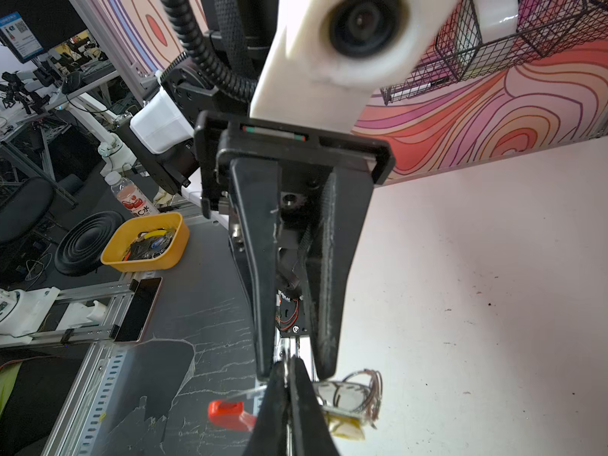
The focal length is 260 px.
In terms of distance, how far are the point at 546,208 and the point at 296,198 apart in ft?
2.161

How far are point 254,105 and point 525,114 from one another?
2.625 feet

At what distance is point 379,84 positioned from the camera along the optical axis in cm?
7.9

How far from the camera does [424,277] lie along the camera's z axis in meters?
0.535

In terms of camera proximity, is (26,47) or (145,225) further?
(145,225)

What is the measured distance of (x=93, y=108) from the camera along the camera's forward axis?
0.901 m

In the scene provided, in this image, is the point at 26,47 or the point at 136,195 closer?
the point at 26,47

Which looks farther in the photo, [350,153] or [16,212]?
[16,212]

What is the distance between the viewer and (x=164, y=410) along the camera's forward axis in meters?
0.479

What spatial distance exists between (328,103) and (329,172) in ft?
0.091

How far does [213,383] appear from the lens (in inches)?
19.35

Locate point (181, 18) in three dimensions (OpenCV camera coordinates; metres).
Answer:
(-0.047, -0.076, 0.095)

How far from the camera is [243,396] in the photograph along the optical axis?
1.532 feet

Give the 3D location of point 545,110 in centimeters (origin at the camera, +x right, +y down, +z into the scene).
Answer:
(56.7, -26.1, 65.4)

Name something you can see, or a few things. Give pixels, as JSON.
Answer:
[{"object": "yellow-tagged key", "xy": [345, 426]}]

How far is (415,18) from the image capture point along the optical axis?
6.3cm

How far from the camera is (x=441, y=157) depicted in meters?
0.732

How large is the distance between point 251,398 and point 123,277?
1.702 ft
